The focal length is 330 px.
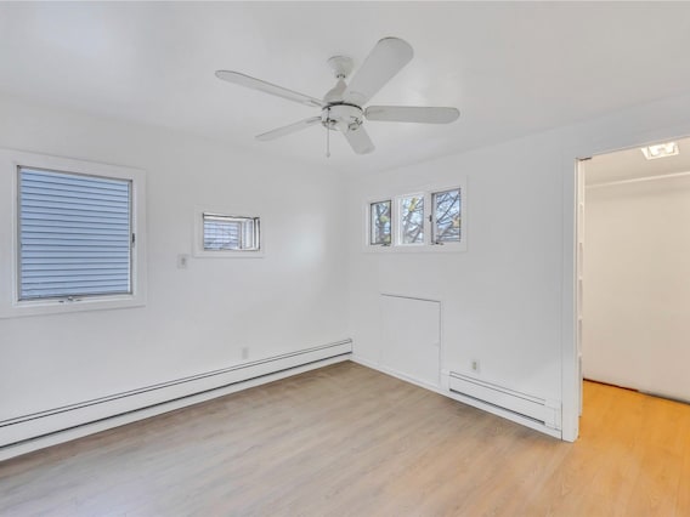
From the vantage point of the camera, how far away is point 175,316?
298cm

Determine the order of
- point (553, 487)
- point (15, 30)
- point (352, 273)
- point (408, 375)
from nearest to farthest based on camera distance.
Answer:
point (15, 30)
point (553, 487)
point (408, 375)
point (352, 273)

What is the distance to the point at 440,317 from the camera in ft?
10.8

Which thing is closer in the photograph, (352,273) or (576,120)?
(576,120)

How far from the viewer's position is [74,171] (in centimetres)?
250

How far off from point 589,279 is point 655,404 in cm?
127

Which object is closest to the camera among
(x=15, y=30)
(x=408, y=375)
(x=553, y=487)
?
(x=15, y=30)

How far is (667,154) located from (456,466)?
2943 mm

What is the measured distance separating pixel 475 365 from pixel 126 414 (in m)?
3.00

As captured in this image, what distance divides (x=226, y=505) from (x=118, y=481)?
2.46 ft

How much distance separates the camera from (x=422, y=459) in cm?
219

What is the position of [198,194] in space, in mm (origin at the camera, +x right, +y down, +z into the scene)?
(-1354, -595, 3105)

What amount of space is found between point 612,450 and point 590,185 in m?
2.58

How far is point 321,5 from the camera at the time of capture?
1344 millimetres

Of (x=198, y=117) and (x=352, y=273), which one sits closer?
(x=198, y=117)

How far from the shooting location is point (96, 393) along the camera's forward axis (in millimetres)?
2585

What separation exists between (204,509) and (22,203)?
2.33 m

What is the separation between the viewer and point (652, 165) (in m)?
2.80

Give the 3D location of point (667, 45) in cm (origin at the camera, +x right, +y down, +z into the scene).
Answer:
(155, -102, 149)

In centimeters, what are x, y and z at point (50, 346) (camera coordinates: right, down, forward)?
(-209, 63, 242)

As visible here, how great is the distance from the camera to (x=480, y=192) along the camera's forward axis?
2968 millimetres

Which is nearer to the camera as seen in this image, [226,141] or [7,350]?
[7,350]

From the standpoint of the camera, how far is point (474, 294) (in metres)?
3.01
